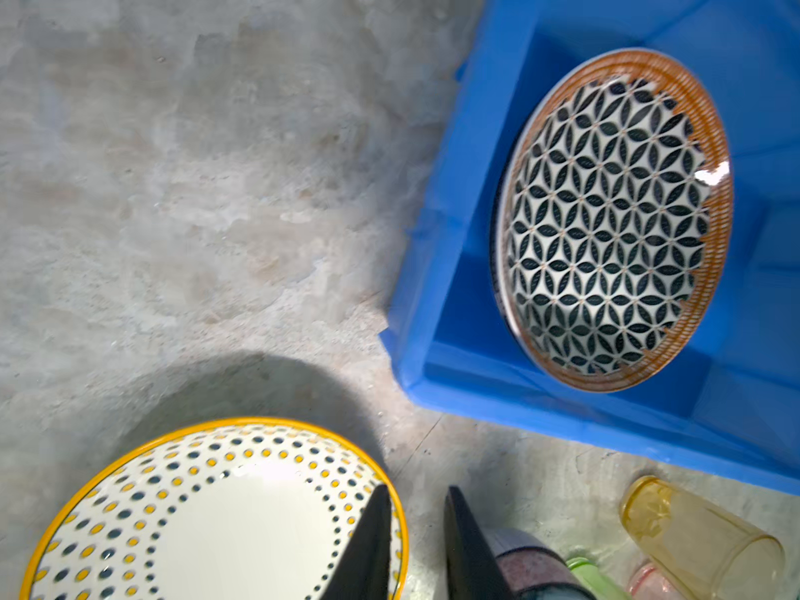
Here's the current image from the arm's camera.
(1) If someone blew on the blue plastic bin near column 744, row 413 from the side facing away from the middle of the photo, which way would it drift in the image, right or left?
Solution: left
(2) To move the blue plastic bin near column 744, row 413 toward the middle of the image, do I slide it left or right?
Solution: left
